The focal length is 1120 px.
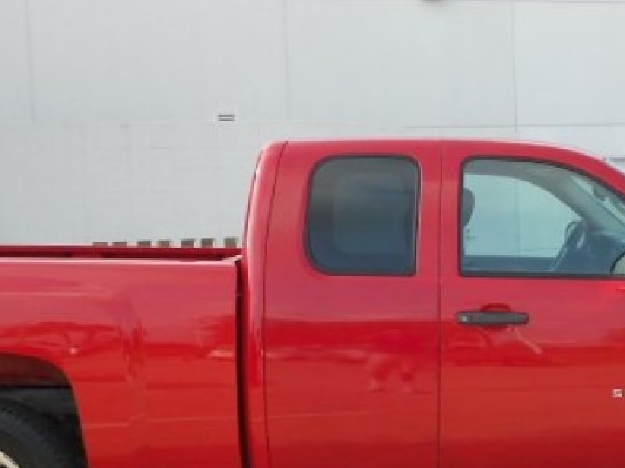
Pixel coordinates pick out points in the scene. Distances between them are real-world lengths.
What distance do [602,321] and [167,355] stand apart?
73.9 inches

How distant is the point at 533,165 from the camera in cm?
501

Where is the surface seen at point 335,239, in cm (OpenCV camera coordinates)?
(10, 3, 497)

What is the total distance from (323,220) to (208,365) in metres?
0.81

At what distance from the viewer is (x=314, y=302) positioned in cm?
483

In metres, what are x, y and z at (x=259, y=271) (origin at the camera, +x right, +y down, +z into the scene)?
(-0.23, 0.17, 4.90)

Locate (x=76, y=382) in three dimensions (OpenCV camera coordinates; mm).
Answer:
(-1022, 651, 4934)

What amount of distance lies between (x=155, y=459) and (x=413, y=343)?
1.26m

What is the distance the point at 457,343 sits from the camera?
476 centimetres

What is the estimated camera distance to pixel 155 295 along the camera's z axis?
4898 millimetres

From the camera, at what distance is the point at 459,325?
477cm

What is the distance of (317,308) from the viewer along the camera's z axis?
4.82 meters

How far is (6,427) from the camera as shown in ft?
16.3

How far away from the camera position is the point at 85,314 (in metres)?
4.91

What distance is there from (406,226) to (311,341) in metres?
0.67

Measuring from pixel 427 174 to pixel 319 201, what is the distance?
0.50m

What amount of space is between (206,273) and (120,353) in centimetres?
51

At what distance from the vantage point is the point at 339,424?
4835mm
